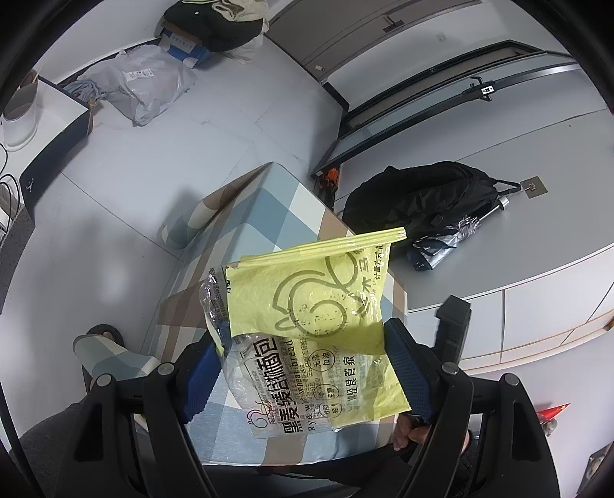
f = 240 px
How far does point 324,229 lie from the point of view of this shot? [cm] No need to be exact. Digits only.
37
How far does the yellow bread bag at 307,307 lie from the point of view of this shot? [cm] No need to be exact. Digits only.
9
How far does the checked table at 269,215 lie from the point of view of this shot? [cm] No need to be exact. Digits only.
29
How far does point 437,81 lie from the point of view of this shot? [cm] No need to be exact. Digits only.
118
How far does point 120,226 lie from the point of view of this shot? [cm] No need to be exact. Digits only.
48
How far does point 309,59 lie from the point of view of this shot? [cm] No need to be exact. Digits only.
164
